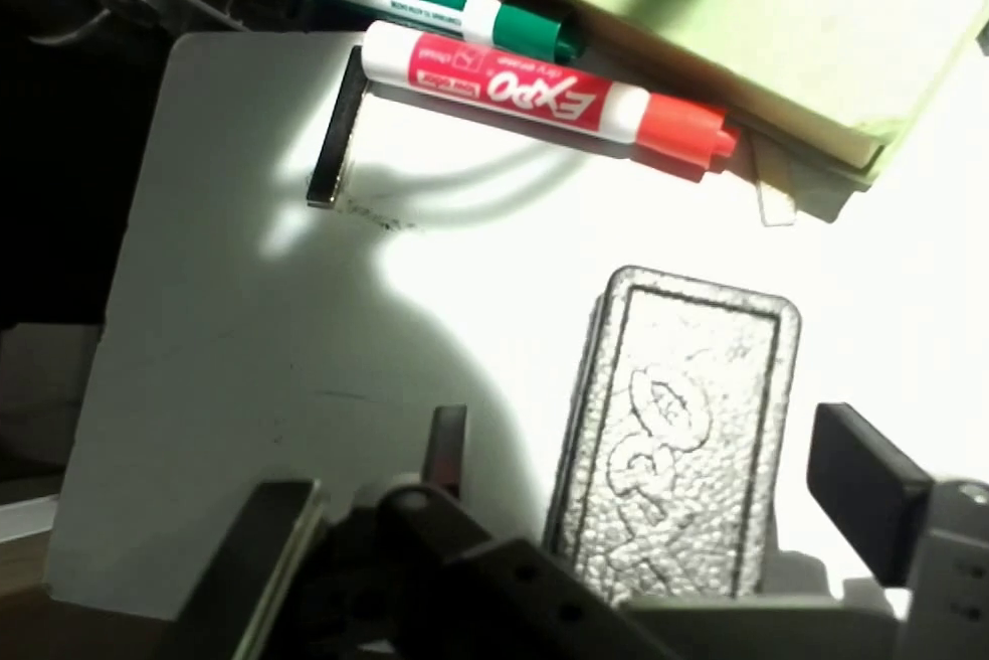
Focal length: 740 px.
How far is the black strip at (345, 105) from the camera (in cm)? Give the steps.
Physical size ≈ 5.3 cm
Endpoints: (318, 207), (361, 49)
Size in pixels = sqrt((361 - 318)^2 + (207 - 49)^2) = 164 px
Depth = focal length * physical size / size in pixels = 740 * 5.3 / 164 = 23.9 cm
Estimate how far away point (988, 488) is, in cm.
12.1
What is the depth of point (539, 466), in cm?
21.2
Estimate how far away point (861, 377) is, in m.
0.205
